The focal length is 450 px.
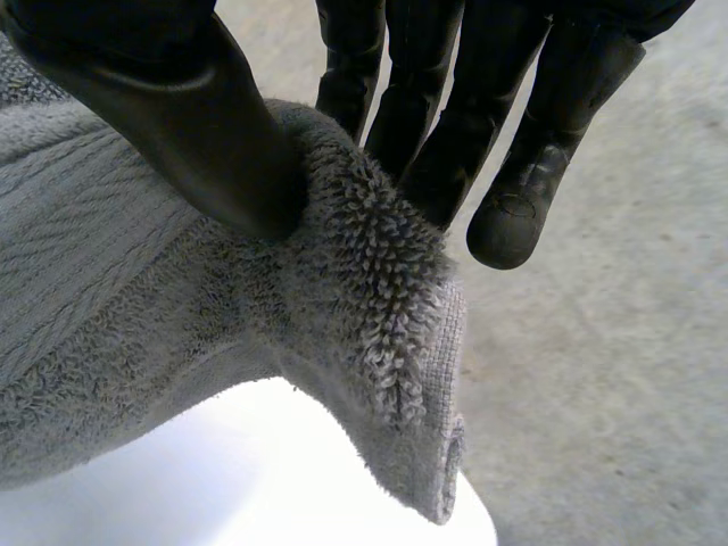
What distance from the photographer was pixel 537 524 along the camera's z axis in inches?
27.02

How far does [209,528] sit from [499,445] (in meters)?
0.48

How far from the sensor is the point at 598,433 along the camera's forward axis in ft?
2.09

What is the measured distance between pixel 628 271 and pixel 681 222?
3.41 inches

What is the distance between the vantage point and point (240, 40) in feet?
2.72

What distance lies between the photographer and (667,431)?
1.962 ft

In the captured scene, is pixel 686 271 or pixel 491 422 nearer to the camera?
pixel 686 271

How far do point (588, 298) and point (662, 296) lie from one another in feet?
0.29

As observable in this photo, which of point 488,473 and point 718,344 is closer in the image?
point 718,344

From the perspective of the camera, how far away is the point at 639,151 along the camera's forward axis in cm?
58.1

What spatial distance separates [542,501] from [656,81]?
613 mm

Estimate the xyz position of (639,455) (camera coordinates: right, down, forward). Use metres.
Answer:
(0.388, 0.258, 0.615)

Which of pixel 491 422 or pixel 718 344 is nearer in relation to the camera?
pixel 718 344

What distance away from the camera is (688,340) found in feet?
1.90

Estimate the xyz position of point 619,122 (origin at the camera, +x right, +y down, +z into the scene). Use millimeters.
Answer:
(343, -195, 588)

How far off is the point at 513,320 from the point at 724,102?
0.37m

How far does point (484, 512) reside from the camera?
0.71 meters

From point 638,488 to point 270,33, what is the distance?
93.3 cm

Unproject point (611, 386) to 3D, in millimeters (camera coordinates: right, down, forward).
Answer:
(352, 164, 623)

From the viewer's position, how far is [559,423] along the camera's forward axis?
658mm

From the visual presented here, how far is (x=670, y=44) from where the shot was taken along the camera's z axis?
0.55 m
